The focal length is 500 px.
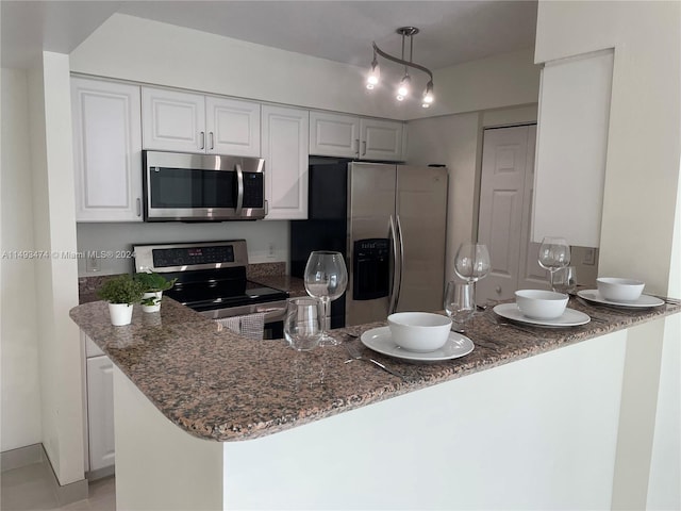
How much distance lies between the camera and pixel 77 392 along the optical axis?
241 cm

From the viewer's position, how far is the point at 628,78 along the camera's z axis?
184 centimetres

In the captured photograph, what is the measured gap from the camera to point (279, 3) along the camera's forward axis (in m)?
2.47

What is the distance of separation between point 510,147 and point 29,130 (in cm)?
287

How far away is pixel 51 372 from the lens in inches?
97.4

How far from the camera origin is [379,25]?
275 cm

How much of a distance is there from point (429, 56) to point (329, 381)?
295cm

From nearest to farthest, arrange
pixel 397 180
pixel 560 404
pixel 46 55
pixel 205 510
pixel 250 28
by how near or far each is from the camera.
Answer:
pixel 205 510
pixel 560 404
pixel 46 55
pixel 250 28
pixel 397 180

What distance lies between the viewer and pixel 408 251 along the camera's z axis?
3486 millimetres

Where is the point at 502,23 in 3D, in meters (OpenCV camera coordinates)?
(0.89, -1.26, 2.72)

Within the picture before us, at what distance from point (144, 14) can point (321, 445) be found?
2504mm

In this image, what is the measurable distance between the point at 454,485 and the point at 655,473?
3.54ft

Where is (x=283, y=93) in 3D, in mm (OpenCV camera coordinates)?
(-367, -1046, 3211)

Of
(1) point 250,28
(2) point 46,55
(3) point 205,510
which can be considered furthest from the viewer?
(1) point 250,28

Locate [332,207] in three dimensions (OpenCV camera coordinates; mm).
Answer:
(-53, -321, 3299)

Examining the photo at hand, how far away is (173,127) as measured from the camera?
9.30 feet

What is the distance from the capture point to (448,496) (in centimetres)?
134

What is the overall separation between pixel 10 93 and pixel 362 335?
240cm

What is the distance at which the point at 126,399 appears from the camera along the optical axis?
1420 millimetres

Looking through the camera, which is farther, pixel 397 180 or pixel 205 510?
pixel 397 180

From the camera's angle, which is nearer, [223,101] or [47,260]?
[47,260]

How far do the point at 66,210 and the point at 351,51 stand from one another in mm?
1982

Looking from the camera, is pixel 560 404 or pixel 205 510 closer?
pixel 205 510
